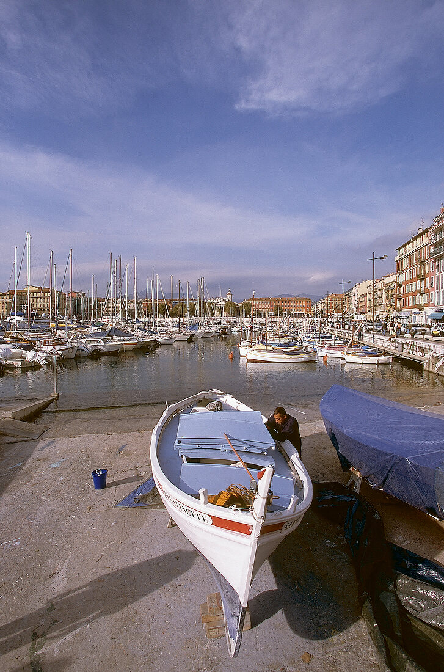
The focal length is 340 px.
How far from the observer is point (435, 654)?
3658 millimetres

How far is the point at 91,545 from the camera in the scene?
5582 millimetres

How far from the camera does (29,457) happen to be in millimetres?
9453

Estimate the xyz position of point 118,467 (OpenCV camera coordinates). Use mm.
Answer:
(-2694, 3420, 8758)

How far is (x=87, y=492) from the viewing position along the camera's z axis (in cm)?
739

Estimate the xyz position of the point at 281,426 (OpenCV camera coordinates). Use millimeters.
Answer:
(1240, 1867, 6953)

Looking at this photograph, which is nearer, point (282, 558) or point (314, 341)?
point (282, 558)

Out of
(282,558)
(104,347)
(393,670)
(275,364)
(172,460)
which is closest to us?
(393,670)

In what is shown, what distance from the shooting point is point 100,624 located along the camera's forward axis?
13.6 feet

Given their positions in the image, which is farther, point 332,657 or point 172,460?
point 172,460

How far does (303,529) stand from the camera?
598 cm

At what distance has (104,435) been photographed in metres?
11.6

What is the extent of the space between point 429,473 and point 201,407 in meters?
6.22

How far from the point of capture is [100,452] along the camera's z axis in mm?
9758

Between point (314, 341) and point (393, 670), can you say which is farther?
point (314, 341)

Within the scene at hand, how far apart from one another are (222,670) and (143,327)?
71.4m

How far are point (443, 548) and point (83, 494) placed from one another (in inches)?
271

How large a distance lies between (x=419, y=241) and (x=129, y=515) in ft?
232

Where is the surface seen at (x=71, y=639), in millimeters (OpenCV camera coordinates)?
(-1772, 3584, 3957)

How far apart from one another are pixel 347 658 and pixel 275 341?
163ft

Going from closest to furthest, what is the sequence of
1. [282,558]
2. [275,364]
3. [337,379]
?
[282,558] < [337,379] < [275,364]

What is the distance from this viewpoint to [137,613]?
169 inches

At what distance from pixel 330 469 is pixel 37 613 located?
22.1 ft
